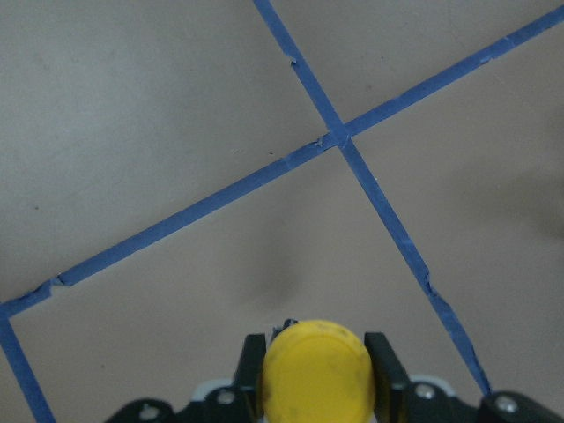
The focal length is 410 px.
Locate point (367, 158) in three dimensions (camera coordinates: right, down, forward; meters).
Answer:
(0.054, -0.035, 0.263)

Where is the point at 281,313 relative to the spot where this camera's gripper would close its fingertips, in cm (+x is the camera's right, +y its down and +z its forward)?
(-1.3, 0.3, 8.6)

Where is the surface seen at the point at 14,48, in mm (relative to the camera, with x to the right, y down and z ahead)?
(-177, -108, 267)

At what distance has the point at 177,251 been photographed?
0.251 meters

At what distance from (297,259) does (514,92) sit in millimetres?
182

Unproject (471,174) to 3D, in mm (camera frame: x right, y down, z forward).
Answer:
(120, -24, 262)

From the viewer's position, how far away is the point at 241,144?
262 millimetres

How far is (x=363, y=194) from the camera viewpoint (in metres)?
0.259

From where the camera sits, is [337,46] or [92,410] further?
[337,46]

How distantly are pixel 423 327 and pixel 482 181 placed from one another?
100 mm

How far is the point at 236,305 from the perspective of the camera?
0.247 metres

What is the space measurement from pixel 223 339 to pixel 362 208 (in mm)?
117

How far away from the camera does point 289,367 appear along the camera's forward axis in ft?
0.441

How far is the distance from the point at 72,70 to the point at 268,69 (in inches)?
5.03

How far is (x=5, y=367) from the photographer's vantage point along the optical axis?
0.238m

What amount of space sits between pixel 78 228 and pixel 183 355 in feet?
0.330

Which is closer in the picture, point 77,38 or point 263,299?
point 263,299

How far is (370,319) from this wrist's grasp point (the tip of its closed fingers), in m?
0.096

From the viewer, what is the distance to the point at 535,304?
0.821 ft

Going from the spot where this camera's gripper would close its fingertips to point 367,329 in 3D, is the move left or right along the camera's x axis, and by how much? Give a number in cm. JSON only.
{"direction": "right", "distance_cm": 3.9}

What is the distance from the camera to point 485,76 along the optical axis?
27.3cm

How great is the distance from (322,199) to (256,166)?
4.6 centimetres

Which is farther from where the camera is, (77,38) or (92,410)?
(77,38)

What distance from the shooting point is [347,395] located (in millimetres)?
132

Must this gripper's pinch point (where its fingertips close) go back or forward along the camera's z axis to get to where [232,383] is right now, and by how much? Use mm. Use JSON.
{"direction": "back", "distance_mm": 37}
